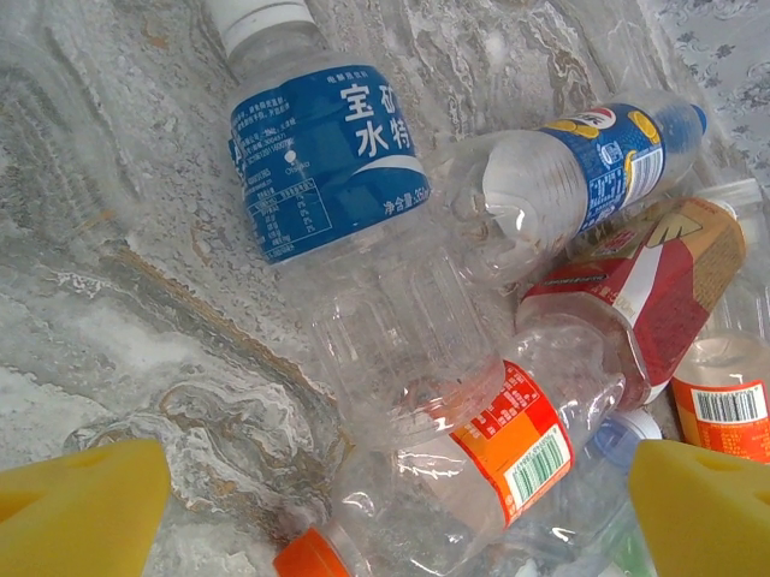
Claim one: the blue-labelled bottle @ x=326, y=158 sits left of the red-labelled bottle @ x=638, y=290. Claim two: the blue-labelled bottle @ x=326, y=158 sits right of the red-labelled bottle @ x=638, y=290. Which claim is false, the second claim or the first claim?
the second claim
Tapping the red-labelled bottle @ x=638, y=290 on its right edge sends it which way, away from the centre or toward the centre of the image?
toward the centre
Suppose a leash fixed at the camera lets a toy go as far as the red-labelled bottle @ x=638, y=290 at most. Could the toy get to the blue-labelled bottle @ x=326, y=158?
yes
